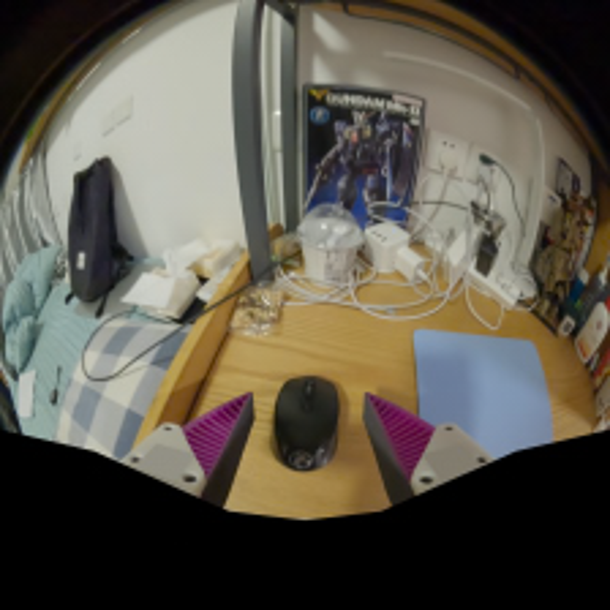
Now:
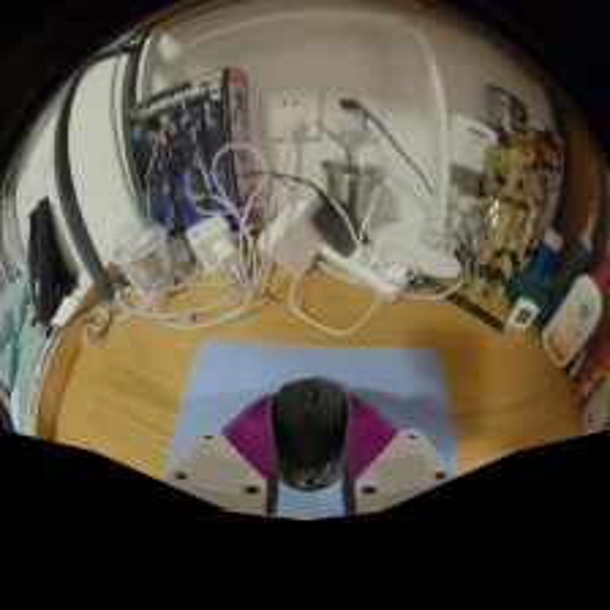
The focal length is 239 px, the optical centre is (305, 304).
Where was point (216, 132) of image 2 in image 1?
[409, 152]
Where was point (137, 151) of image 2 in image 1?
[313, 133]
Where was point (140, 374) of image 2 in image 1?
[359, 361]
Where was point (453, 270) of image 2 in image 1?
[532, 293]
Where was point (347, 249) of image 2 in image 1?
[488, 271]
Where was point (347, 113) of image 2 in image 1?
[483, 165]
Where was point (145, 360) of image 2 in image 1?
[360, 348]
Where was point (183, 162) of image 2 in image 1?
[370, 166]
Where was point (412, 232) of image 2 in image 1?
[506, 261]
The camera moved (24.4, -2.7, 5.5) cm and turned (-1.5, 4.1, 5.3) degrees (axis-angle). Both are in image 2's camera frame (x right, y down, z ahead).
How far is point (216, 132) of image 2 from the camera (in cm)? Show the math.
Same point in image 1: (409, 152)
Lens distortion: too large to triangulate
Estimated depth: about 24.4 cm
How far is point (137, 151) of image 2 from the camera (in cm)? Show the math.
Same point in image 1: (313, 133)
Lens distortion: too large to triangulate
Estimated depth: about 24.7 cm
